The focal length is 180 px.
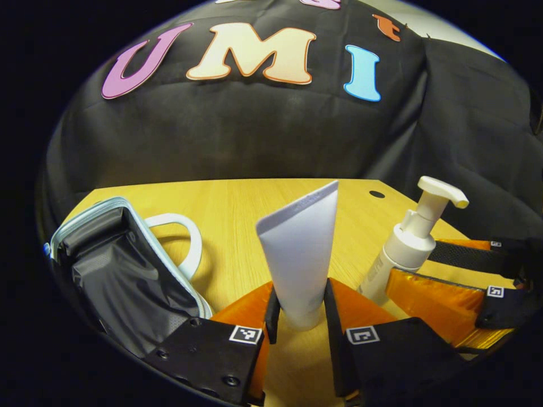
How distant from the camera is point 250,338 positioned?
5.8 centimetres

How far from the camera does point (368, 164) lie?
56.8cm

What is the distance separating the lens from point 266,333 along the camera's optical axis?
7.1 centimetres

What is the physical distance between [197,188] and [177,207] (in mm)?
109

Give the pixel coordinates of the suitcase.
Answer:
(130, 271)

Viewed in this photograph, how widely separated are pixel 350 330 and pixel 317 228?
5.8 cm

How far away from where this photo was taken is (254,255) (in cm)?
26.1

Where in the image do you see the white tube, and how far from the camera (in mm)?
(300, 249), 75 mm

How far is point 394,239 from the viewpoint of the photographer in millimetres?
116

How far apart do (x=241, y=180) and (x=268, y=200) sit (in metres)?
0.153

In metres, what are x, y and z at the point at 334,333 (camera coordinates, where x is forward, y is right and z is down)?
(0.065, 0.028, 0.076)

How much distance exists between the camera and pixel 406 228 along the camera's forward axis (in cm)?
11.1

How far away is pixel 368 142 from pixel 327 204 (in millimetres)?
593

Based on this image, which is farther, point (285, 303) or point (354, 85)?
point (354, 85)

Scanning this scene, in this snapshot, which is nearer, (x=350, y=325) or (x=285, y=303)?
(x=350, y=325)

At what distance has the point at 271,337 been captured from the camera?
75 mm

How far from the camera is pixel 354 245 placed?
281 millimetres

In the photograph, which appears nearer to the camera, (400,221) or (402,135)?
(400,221)

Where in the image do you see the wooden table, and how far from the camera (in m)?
(237, 215), 0.362 m

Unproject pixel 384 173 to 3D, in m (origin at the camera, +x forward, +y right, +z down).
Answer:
(0.592, 0.433, -0.138)
